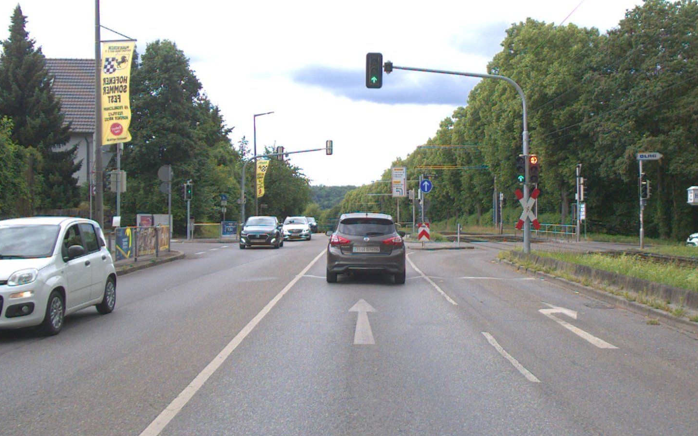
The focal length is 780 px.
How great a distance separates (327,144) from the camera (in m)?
53.2

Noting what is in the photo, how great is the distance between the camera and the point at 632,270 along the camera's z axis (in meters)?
15.1

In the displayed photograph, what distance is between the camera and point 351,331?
10.1 meters

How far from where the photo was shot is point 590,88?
48.3 metres

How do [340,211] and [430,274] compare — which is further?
[430,274]

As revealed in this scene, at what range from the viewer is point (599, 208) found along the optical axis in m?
51.9

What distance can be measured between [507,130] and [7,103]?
35842 mm

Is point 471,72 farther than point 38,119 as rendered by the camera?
No

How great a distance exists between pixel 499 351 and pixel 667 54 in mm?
42806

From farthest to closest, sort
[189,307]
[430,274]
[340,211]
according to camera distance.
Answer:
[430,274]
[340,211]
[189,307]

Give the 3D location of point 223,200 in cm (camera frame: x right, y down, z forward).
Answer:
(-921, -127, 5786)

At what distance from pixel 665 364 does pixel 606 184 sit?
1781 inches

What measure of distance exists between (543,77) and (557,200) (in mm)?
10092

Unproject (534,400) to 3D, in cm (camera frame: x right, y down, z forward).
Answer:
(152, 143, 637)

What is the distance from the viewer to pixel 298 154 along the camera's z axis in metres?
52.9

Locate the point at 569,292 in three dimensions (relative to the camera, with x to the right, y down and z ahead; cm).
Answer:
(446, 143, 1567)

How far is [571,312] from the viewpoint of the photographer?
1227 cm

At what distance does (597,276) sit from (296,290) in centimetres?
637

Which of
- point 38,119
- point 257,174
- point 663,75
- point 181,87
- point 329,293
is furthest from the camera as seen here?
point 257,174

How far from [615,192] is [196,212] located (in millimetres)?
27817

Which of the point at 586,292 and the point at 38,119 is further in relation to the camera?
the point at 38,119

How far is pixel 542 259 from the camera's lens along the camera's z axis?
70.4 feet

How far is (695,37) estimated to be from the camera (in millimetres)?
46113
